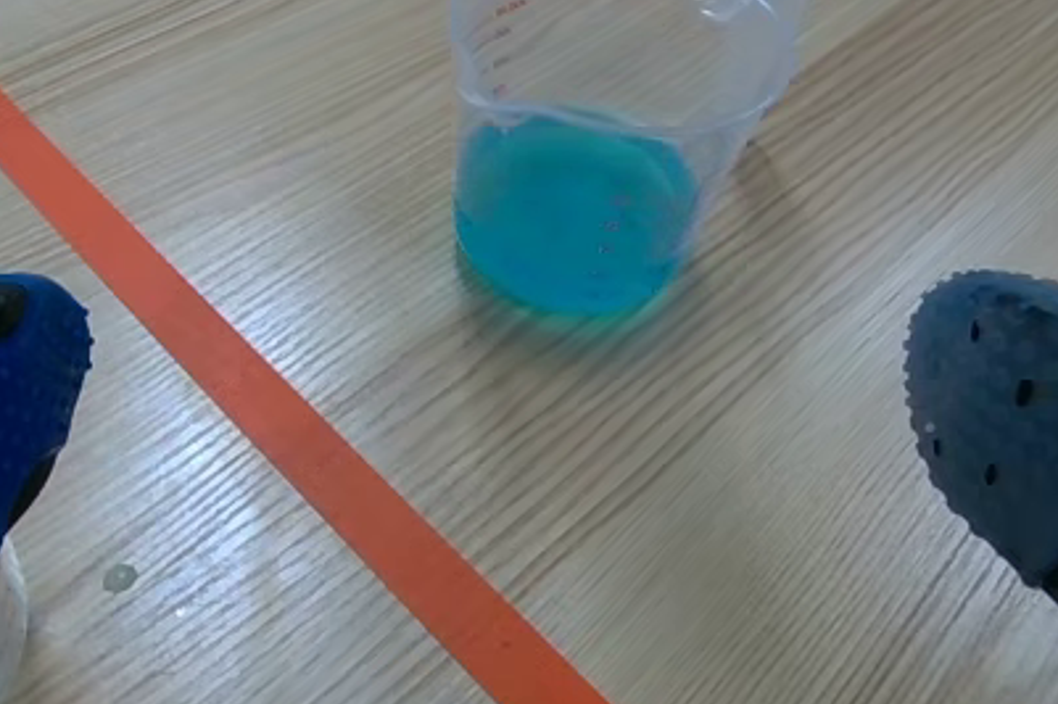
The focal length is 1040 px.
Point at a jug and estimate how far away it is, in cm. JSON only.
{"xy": [623, 61], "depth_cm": 33.4}
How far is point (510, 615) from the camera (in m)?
0.26
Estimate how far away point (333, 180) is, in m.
0.36
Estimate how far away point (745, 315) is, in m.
0.33
